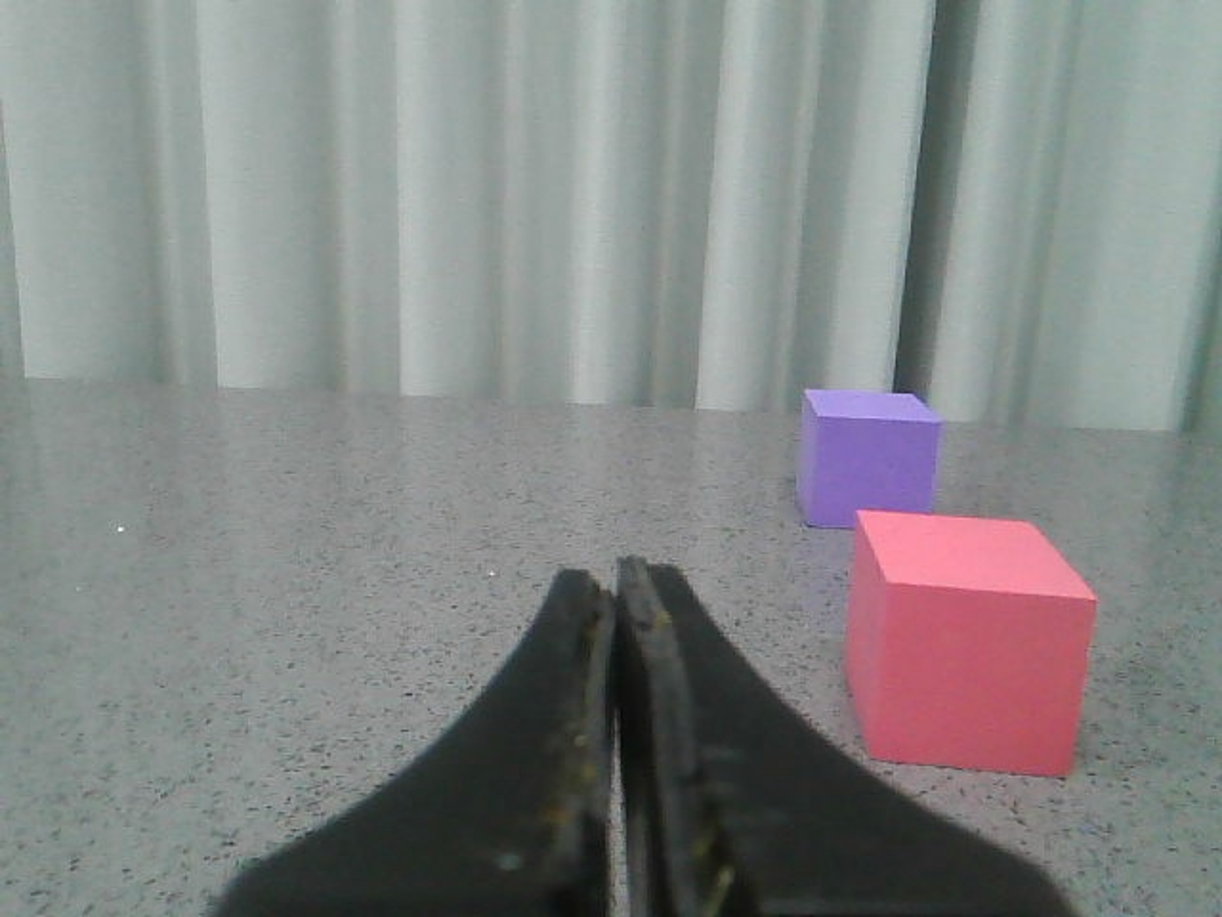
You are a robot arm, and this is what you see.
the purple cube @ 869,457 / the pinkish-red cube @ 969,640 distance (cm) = 20.0
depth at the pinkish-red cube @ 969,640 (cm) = 28.0
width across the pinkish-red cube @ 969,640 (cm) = 7.8
